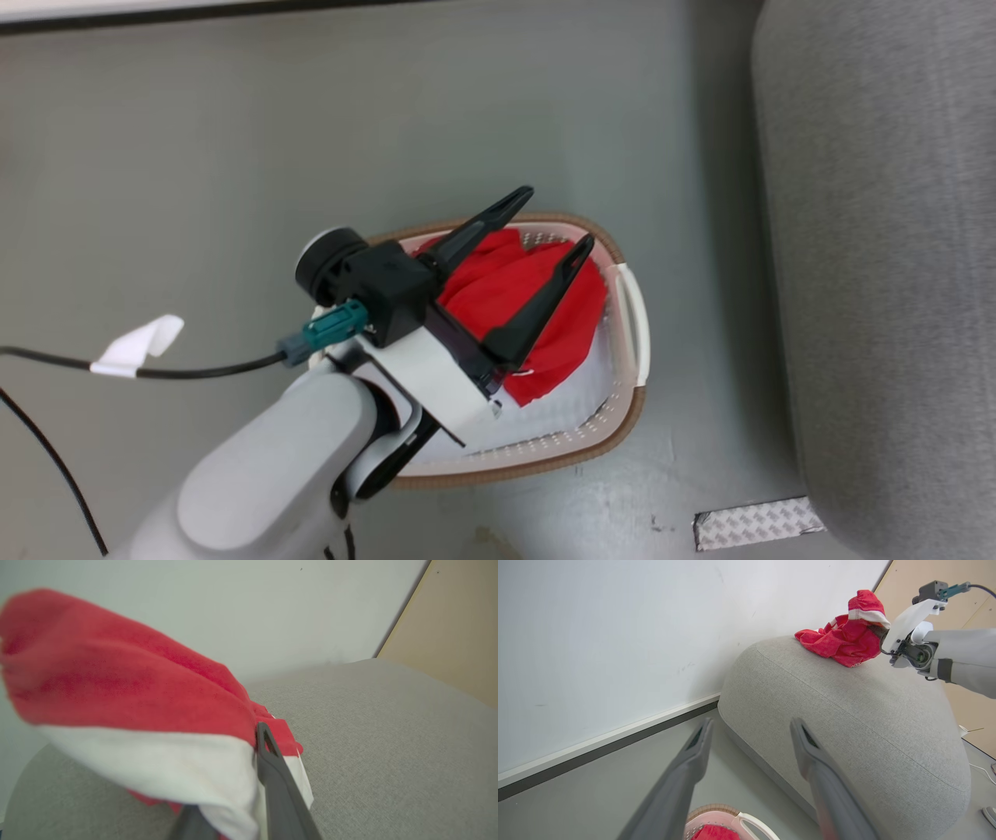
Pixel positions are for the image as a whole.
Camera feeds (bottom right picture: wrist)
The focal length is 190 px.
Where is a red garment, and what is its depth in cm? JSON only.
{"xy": [840, 642], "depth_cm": 39.9}
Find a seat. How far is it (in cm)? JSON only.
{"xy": [848, 723], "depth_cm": 35.2}
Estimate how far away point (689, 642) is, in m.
0.47
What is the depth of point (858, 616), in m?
0.37
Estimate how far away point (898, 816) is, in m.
0.32
